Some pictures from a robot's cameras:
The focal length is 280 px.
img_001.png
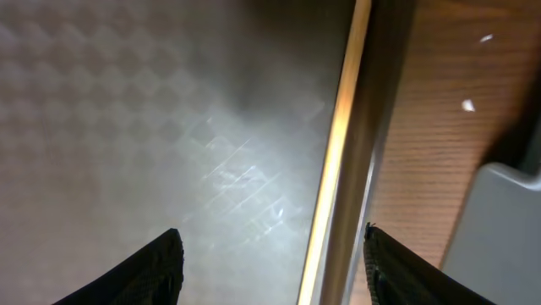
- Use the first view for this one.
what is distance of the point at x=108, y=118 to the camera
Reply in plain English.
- Depth: 14.8 cm.
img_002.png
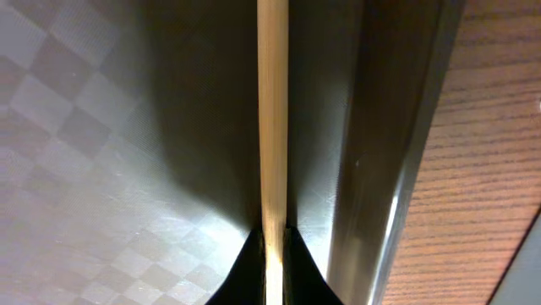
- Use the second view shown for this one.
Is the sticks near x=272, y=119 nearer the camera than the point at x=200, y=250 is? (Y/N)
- Y
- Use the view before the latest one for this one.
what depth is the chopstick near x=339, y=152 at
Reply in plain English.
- Depth: 14.6 cm.
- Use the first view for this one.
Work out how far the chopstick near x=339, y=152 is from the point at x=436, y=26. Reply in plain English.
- Somewhere around 7.2 cm.
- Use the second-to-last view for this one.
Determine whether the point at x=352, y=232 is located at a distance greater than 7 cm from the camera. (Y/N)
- Y
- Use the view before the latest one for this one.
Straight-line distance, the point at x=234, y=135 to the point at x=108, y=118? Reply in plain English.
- Around 6.9 cm.
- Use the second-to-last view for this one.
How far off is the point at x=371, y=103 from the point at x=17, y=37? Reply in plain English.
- Looks like 17.8 cm.
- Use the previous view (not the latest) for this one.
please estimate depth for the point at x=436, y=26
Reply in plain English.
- Around 12.0 cm.
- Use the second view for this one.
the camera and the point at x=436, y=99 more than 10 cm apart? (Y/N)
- N
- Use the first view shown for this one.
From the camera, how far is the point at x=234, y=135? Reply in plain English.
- About 14.6 cm from the camera.
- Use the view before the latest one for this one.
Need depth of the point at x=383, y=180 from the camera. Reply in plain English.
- 15.2 cm, roughly.
